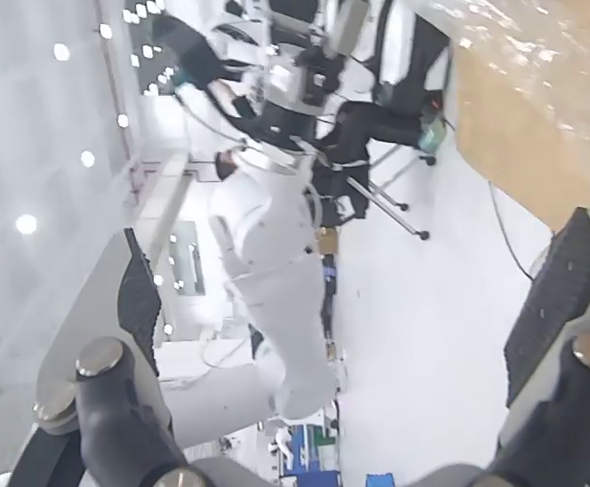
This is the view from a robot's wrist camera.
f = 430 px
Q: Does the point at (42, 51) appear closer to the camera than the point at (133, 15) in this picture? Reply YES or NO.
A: YES
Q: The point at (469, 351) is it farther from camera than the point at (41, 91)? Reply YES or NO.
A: NO
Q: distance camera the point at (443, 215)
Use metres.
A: 2.32 m
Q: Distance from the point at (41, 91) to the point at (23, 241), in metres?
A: 1.77 m
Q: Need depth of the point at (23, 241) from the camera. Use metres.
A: 4.81 m
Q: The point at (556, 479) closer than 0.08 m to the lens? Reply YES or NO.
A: YES
